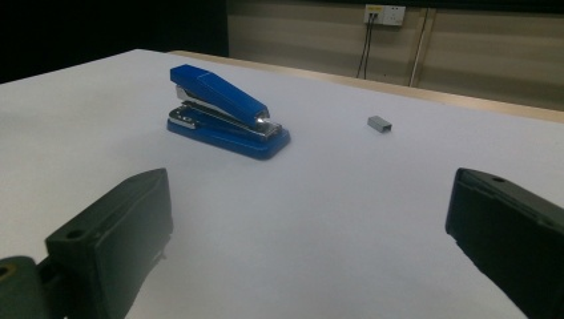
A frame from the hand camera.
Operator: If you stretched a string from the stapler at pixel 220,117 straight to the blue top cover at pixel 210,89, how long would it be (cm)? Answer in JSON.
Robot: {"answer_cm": 2.8}
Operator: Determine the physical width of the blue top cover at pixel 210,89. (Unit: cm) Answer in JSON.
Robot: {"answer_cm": 2.5}
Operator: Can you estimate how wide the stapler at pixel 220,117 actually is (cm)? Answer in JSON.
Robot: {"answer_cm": 5.9}
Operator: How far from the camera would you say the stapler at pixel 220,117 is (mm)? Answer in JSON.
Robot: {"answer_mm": 284}
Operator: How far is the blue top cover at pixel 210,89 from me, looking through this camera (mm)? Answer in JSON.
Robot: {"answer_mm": 274}
